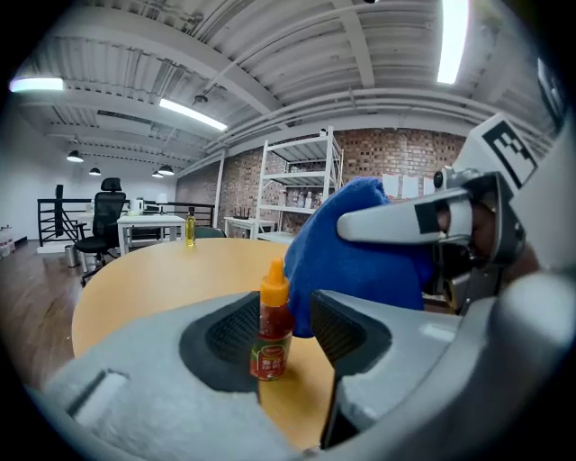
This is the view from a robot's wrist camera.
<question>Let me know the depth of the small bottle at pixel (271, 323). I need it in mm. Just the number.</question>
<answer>119</answer>
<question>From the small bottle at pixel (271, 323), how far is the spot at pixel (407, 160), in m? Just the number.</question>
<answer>2.266</answer>
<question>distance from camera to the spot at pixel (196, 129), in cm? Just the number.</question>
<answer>239.9</answer>
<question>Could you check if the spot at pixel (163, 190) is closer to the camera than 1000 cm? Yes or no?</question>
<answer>yes</answer>
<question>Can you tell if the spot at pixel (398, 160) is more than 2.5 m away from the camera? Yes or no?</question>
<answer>no</answer>
